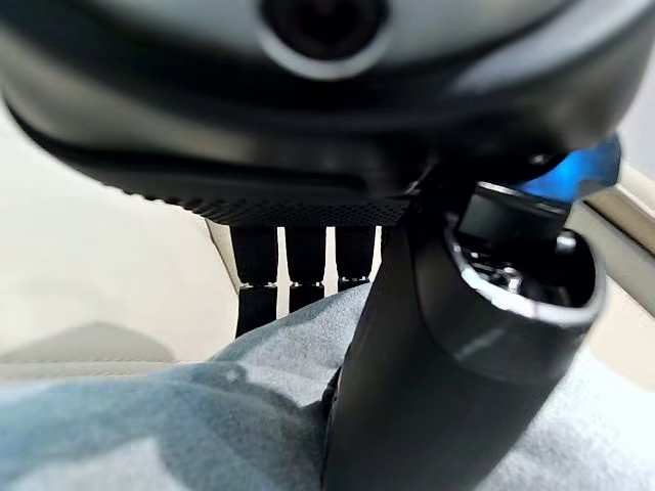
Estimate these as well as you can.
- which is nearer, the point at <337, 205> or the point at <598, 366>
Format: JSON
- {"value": "point at <337, 205>"}
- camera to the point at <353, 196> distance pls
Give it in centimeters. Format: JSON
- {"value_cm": 7.0}
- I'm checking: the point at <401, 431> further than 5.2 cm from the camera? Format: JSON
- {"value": true}
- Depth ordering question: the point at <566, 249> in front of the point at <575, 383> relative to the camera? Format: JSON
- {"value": true}
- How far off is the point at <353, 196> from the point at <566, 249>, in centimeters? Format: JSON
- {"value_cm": 4.4}
